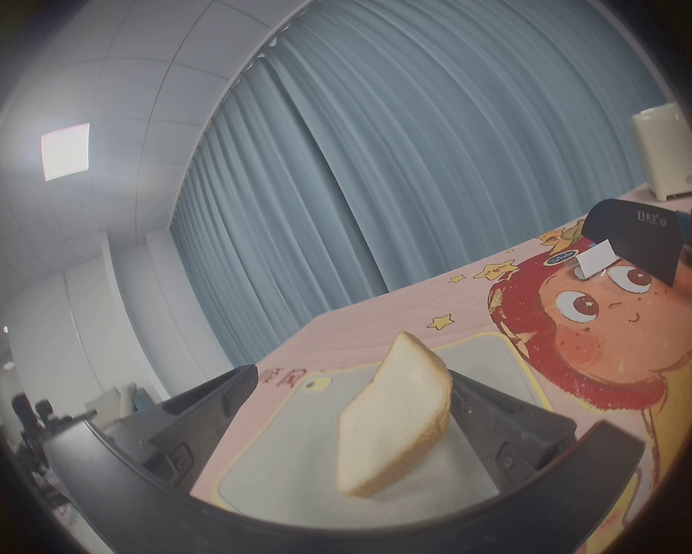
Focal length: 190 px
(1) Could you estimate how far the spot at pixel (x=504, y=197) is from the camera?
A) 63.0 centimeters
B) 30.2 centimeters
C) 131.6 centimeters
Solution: A) 63.0 centimeters
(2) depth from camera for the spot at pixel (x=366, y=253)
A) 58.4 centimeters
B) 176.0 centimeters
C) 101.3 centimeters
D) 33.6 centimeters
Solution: C) 101.3 centimeters
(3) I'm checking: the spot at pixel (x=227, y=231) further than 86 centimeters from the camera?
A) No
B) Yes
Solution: B) Yes
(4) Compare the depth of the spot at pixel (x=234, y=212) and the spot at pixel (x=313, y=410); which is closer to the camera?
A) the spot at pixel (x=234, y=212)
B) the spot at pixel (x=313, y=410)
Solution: B) the spot at pixel (x=313, y=410)
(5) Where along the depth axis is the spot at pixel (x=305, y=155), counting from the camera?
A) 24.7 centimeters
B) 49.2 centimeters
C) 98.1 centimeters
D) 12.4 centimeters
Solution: C) 98.1 centimeters
